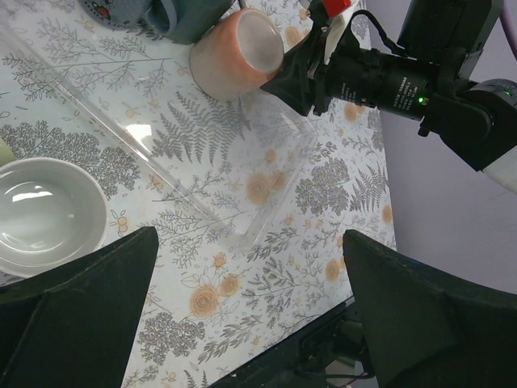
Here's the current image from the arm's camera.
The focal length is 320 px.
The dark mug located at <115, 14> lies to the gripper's left.
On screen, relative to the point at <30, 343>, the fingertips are higher.
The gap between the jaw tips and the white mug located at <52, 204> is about 24.6cm.
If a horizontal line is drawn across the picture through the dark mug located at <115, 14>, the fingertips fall below it.
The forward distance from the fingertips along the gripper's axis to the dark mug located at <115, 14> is 26.4cm.
